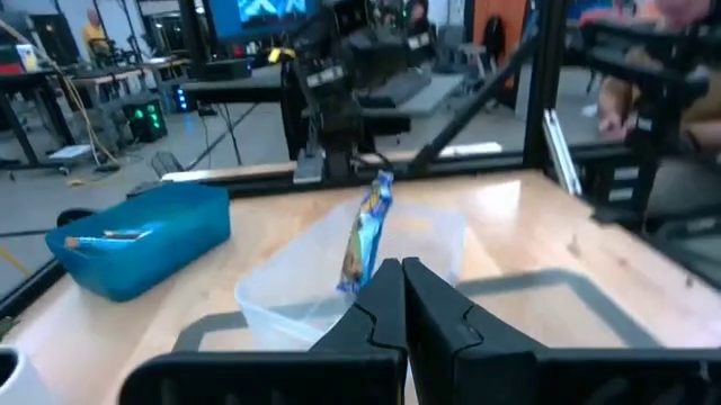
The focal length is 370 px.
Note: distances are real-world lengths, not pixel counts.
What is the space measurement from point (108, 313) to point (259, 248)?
0.181 m

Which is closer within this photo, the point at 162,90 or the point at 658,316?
the point at 658,316

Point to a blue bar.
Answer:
(371, 230)

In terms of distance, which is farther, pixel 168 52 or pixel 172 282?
pixel 168 52

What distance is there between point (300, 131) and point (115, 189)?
2.731 m

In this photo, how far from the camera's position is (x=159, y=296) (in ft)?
1.369

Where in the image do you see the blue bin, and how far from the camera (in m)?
(141, 239), 0.405 m

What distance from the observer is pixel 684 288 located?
362 mm

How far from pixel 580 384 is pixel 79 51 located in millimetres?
5166

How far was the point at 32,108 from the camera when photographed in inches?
154.94

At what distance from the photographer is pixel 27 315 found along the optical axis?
403 mm

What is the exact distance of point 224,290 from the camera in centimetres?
41.8

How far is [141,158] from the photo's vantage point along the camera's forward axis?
12.181ft

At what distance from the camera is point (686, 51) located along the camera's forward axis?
2.114 feet

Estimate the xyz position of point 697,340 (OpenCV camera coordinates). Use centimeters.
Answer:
(28.3, 11.4, 30.6)

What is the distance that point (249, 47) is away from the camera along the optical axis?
1.125m

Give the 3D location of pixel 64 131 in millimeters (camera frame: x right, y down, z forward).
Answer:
(-3055, -769, 3685)

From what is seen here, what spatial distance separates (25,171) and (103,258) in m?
4.521

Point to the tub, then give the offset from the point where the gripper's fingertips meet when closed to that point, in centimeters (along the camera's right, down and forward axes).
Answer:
(317,295), offset (-6.1, 7.8, 28.7)

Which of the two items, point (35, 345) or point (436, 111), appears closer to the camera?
point (35, 345)
